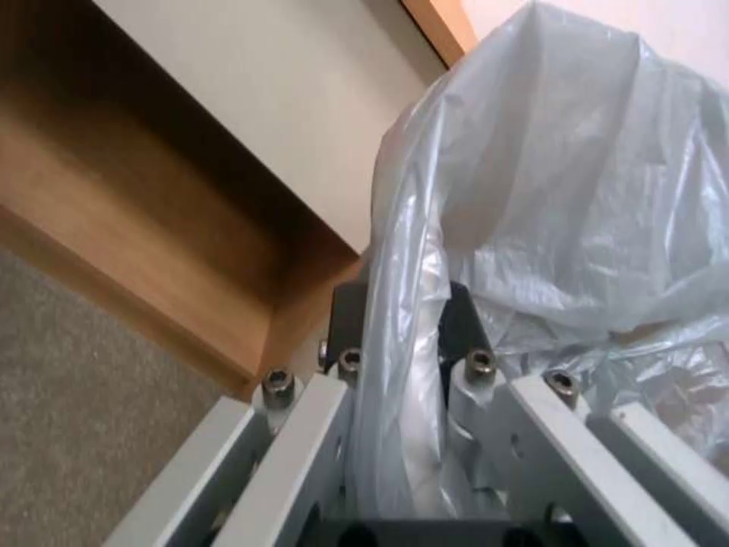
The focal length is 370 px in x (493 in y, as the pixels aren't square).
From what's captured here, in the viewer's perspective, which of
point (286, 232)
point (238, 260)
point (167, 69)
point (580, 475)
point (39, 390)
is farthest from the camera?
point (286, 232)

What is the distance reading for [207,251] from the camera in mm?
484

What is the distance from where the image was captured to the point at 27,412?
347 millimetres

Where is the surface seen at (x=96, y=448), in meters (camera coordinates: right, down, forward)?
(-0.275, 0.135, 0.372)

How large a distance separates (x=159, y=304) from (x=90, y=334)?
0.079m

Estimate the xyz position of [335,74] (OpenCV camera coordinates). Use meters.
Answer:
(-0.022, -0.105, 0.264)

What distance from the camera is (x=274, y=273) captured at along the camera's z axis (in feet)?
1.811

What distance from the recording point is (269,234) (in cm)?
57.8

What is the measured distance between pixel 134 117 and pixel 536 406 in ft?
1.831

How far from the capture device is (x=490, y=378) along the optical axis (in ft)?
0.320

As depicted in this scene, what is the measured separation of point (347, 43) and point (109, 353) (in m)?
0.369

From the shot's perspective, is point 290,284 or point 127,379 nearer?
point 127,379

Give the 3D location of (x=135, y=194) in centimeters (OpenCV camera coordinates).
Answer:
(-27.8, -7.0, 44.2)

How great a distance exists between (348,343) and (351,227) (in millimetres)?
228

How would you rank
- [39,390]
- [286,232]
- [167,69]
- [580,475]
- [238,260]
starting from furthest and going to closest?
[286,232], [238,260], [39,390], [167,69], [580,475]

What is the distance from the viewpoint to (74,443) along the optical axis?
1.186 feet

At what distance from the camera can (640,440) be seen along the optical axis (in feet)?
0.244

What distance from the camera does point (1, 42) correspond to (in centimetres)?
38.0

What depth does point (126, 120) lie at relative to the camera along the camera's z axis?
47.4 centimetres

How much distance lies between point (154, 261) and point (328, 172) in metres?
0.250

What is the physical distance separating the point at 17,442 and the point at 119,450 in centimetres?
8.2

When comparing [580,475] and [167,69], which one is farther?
[167,69]

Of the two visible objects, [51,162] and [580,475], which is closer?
[580,475]
